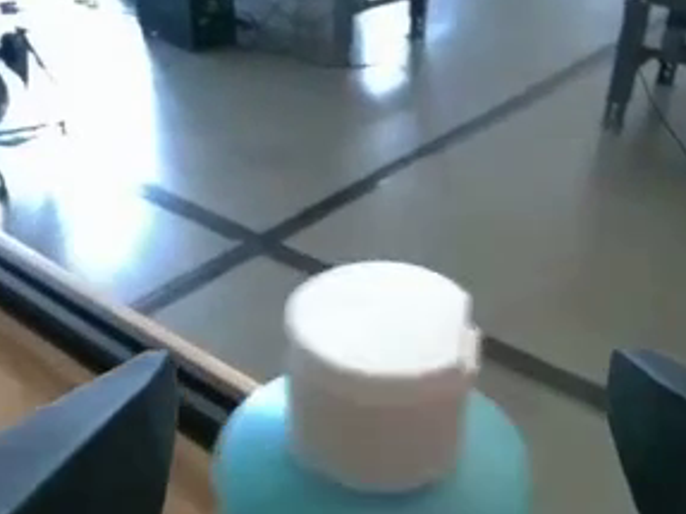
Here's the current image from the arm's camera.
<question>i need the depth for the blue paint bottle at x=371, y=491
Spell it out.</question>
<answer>Eleven centimetres.</answer>
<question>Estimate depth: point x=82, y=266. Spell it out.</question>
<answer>One hundred ninety-eight centimetres.</answer>
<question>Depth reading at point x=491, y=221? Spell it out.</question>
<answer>Two hundred twenty-two centimetres.</answer>
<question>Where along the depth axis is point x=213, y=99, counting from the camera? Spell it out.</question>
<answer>Two hundred ninety-nine centimetres.</answer>
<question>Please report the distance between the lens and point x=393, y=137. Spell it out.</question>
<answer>Two hundred seventy centimetres.</answer>
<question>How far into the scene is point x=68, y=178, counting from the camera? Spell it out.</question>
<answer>Two hundred forty centimetres.</answer>
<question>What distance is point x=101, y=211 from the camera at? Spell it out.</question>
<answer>Two hundred twenty-two centimetres.</answer>
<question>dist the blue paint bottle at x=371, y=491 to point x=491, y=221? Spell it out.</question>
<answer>Two hundred sixteen centimetres.</answer>
